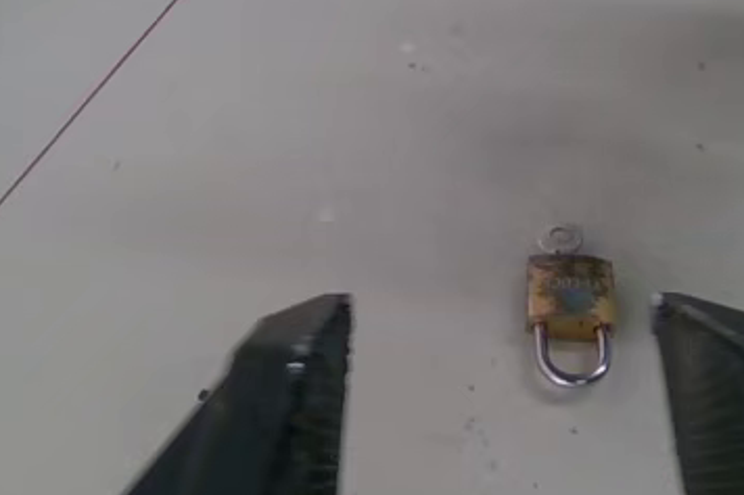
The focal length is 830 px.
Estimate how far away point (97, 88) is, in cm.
29.4
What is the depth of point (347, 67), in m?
0.303
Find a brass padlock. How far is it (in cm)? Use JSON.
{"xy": [571, 287], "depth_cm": 22.3}
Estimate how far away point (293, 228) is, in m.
0.249
